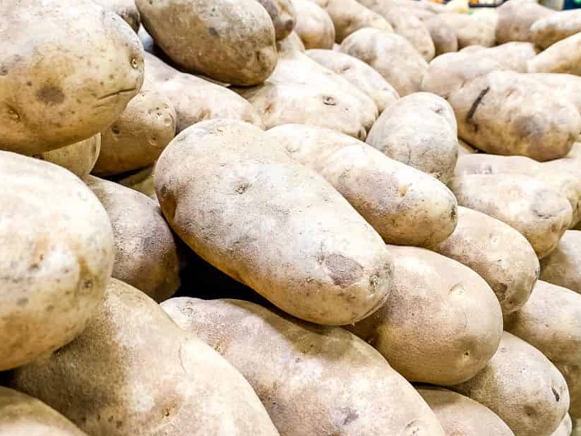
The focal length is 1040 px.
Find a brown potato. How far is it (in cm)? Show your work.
Position in the image: (271, 189)
Edge pixels: (167, 145), (380, 304)
Size in pixels = √((380 - 167)² + (304 - 145)²) = 266 px
Physical size ≈ 12.0 cm
Distance = focal length · physical size / size in pixels = 1040 · 12.0 / 266 = 46.9 cm
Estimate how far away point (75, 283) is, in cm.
35.8
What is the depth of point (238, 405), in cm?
40.2
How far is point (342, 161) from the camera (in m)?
0.542
